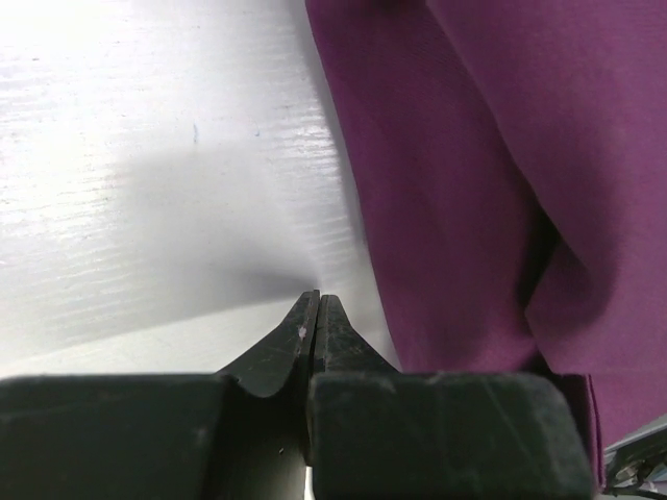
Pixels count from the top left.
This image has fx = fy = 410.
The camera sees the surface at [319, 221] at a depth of 14 centimetres.
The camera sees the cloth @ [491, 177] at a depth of 9 centimetres.
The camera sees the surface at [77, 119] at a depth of 10 centimetres.
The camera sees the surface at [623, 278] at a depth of 7 centimetres.
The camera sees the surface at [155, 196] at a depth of 12 centimetres.
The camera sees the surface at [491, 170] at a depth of 9 centimetres.
